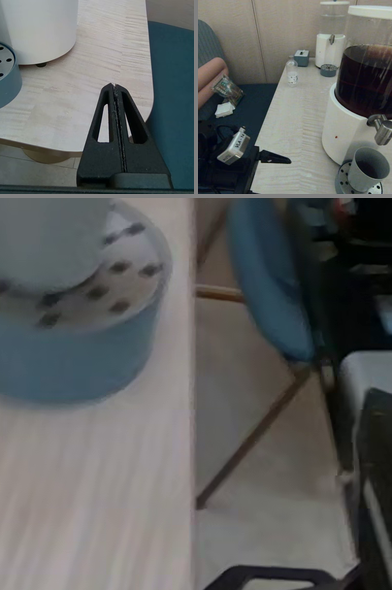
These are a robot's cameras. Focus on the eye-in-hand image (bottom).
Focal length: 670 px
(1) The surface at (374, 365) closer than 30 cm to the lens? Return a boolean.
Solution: false
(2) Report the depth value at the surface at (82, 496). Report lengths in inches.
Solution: 11.7
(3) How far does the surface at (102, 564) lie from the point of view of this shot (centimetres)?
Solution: 27.5
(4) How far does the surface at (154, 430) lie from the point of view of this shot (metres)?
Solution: 0.330
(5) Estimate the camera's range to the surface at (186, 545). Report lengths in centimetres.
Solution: 29.0
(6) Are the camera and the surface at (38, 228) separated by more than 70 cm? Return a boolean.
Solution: false
